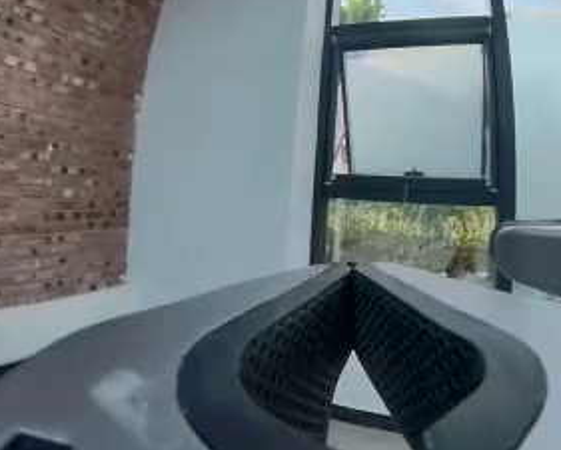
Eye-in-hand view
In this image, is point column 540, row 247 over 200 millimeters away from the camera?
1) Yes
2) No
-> 2
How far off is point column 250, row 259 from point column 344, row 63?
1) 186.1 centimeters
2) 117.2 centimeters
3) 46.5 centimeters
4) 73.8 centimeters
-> 2
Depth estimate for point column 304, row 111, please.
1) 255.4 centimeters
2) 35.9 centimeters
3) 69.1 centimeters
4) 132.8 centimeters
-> 4
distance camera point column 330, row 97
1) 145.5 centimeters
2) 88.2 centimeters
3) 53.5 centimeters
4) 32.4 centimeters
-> 1
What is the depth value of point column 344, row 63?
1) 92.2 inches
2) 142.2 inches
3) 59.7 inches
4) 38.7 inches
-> 3
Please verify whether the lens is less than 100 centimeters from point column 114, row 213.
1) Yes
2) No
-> 2
